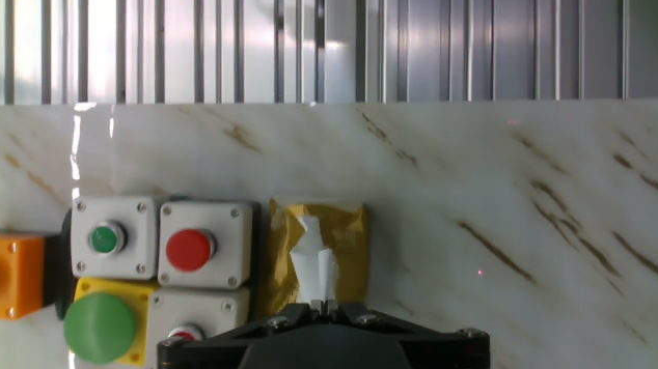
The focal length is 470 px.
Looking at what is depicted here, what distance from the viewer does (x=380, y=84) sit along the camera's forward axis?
446mm

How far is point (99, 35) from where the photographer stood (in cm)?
46.9

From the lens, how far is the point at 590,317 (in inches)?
16.94

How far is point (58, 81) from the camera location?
0.47 m

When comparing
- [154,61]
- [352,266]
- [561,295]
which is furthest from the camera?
[154,61]

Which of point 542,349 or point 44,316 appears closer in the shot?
point 542,349

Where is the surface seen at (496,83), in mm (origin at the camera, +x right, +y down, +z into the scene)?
(156, -94, 437)

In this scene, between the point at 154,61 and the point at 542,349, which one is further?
the point at 154,61

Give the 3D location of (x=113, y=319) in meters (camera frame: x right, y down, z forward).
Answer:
(-0.172, 0.108, 0.380)

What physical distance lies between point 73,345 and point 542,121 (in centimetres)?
44.6

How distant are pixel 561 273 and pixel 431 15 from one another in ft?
0.88

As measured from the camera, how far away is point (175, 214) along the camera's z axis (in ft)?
1.29

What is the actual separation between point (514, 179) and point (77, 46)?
44.5 cm

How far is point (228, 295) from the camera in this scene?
0.38m

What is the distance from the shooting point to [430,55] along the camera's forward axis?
1.449 ft

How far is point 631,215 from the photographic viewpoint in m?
0.43

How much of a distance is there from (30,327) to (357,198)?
1.156 ft

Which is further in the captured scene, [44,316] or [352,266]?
[44,316]

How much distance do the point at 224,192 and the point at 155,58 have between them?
150 millimetres

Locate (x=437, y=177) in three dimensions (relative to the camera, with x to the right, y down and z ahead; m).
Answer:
(0.102, -0.006, 0.440)

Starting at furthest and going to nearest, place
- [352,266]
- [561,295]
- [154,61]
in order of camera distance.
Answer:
1. [154,61]
2. [561,295]
3. [352,266]

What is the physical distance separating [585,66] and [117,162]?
0.45m

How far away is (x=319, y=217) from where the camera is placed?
1.302 feet
